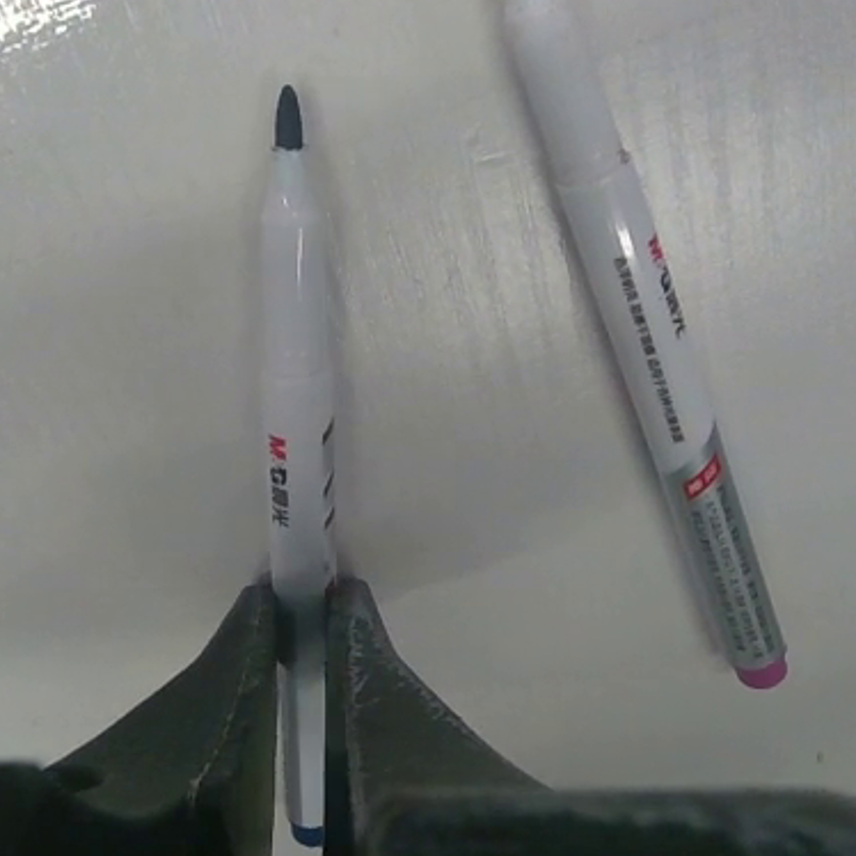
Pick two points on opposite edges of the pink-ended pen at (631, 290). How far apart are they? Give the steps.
Physical span ≈ 1.1 cm
Endpoints: (594, 304), (671, 276)
Span in pixels = sqrt((671 - 594)^2 + (304 - 276)^2) = 82 px
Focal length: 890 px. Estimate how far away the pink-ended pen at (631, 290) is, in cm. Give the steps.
Distance from the camera = focal length * physical span / span in pixels = 890 * 1.1 / 82 = 11.9 cm
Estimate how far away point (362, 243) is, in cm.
11.9
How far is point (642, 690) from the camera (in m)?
0.166
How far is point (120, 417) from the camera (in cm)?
13.0
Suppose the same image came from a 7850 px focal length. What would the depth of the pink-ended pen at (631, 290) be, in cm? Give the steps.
Distance from the camera = focal length * physical span / span in pixels = 7850 * 1.1 / 82 = 105.3 cm
